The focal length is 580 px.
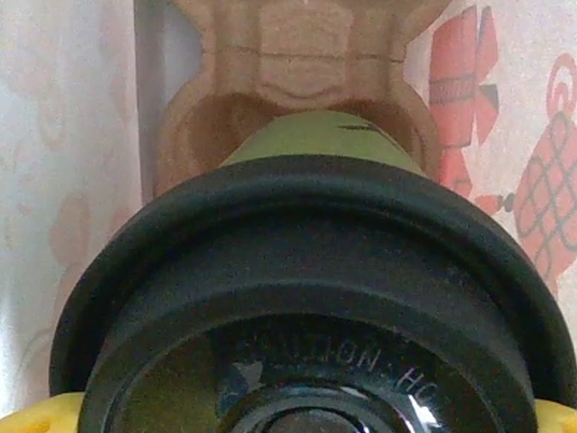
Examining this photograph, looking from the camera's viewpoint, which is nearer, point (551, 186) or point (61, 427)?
point (61, 427)

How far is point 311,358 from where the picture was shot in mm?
75

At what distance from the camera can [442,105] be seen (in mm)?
212

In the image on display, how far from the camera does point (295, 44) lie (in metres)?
0.20

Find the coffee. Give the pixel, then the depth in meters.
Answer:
(305, 430), 0.080 meters

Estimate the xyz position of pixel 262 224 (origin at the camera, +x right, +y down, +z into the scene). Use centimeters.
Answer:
(-0.4, 0.1, 8.1)

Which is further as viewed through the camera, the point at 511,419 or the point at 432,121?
the point at 432,121

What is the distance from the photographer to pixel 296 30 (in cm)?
19.8

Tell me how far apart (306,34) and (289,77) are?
0.02 meters

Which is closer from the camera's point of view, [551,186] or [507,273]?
[507,273]

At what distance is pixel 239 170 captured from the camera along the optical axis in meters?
0.08

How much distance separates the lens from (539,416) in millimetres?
83

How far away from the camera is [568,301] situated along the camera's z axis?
0.404ft

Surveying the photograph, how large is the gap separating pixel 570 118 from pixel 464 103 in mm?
68

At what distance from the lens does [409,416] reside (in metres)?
0.08

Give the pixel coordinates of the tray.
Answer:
(298, 3)

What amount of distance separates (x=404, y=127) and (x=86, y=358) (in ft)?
0.49

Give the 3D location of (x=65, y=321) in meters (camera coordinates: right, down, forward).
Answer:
(-0.035, 0.016, 0.090)

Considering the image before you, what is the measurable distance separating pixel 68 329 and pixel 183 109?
5.24 inches
